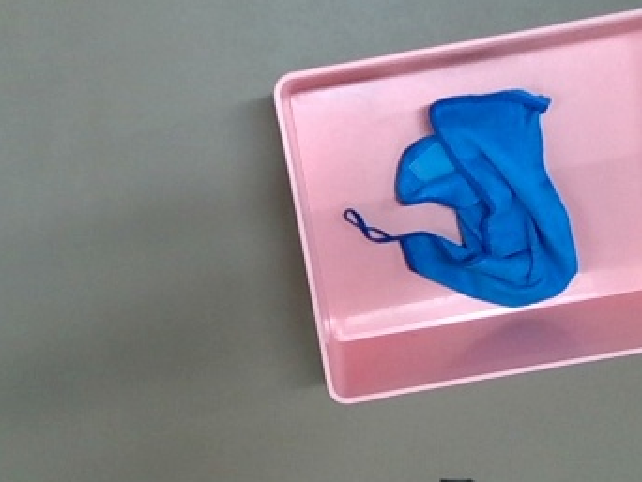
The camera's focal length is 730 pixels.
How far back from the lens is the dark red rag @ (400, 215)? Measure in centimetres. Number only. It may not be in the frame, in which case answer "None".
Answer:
None
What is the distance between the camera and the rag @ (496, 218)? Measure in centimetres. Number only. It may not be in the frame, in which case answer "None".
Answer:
58.3
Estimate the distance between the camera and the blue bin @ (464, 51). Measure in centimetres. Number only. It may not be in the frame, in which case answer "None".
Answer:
None
